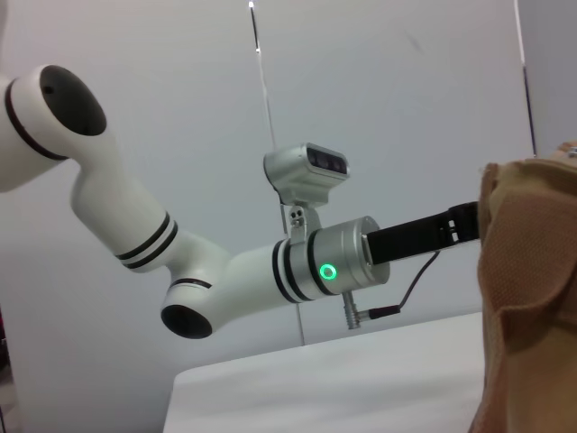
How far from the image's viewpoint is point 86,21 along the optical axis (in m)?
0.787

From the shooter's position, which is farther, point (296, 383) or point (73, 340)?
point (73, 340)

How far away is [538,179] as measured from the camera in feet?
0.996

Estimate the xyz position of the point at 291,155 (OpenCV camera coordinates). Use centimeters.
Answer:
(-0.3, -5.7, 50.1)

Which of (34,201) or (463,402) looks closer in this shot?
(463,402)

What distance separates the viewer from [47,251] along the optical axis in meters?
0.807

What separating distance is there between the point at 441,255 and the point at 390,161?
0.172m

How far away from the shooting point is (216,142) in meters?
0.813

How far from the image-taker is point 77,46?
78.8 centimetres

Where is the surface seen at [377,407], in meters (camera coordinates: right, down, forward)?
(0.095, 0.217, 0.629)

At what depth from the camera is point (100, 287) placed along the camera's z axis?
818 mm

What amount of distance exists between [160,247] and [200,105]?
330mm

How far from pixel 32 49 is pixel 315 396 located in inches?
24.34

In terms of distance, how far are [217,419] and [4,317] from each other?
0.375m

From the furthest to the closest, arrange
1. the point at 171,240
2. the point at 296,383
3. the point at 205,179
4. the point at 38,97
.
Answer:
the point at 205,179, the point at 296,383, the point at 171,240, the point at 38,97

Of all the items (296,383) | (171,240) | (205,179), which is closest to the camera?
(171,240)

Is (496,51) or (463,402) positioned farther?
(496,51)

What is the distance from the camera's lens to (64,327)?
0.818 m

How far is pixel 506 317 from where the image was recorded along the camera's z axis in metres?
0.290

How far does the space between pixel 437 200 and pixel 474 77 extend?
0.640 ft

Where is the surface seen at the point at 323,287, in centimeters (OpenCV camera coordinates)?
(2.7, 6.6, 51.5)

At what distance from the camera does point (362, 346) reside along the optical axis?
819 millimetres

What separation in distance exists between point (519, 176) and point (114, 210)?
35.3 cm
